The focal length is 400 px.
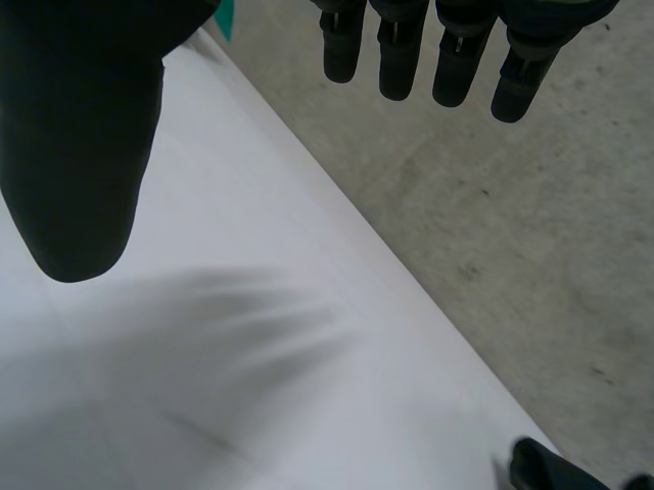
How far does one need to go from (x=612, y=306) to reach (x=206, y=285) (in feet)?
1.743

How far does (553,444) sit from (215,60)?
31.70 inches

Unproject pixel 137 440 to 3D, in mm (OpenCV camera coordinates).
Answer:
(-68, 73, 146)

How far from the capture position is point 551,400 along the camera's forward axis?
54.8cm

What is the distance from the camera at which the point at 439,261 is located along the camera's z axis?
0.628 metres

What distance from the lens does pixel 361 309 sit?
0.379 m

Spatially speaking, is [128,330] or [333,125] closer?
[128,330]

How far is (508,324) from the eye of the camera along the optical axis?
1.898 ft

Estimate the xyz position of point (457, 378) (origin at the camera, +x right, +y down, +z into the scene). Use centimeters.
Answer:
(14.7, 15.0, 44.1)

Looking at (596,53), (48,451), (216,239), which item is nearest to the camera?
(48,451)

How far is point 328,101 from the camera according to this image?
733mm

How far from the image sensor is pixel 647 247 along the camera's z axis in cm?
50.7

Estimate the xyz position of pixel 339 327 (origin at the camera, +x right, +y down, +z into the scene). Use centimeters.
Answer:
(1.3, 6.8, 32.2)

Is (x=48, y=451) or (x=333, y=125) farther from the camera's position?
(x=333, y=125)

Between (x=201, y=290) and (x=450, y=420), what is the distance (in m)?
0.249

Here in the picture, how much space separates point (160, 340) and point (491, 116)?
1.897ft

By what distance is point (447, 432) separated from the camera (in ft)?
1.071

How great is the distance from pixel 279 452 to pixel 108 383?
0.275 ft

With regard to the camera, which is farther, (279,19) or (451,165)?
(279,19)

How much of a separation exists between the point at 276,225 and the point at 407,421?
198mm

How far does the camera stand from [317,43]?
750 millimetres

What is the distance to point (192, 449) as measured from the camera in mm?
158

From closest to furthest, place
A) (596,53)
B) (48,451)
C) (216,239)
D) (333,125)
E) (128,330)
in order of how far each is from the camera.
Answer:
(48,451), (128,330), (216,239), (596,53), (333,125)
